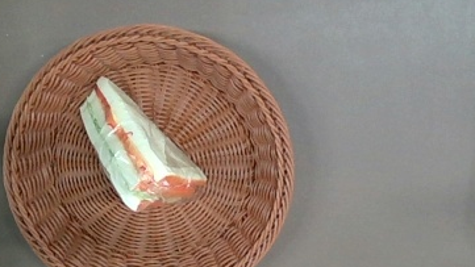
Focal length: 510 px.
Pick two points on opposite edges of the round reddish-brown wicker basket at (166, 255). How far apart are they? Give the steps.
Actual size ≈ 29.0 cm
Edges: (4, 166), (292, 166)
Size in pixels = 292 - 4 = 288 px
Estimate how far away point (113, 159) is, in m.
0.460
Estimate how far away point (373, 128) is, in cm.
56.2
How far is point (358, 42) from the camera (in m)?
0.545
